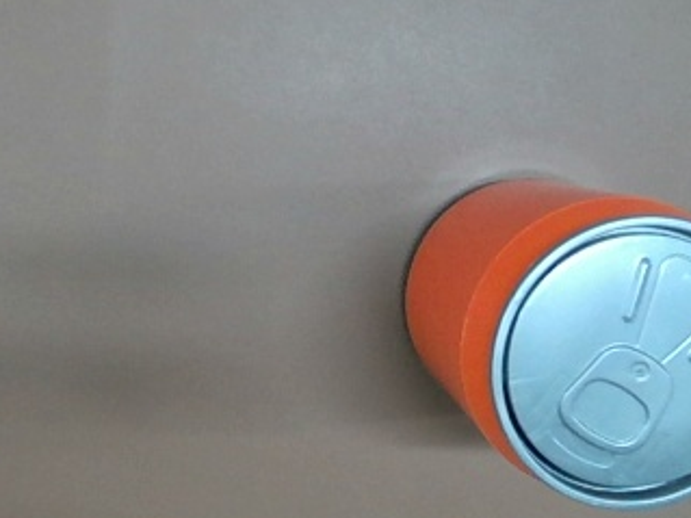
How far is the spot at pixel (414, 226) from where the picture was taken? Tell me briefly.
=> In this image, the depth of the spot at pixel (414, 226) is roughly 0.65 meters.
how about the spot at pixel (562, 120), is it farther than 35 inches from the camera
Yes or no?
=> no
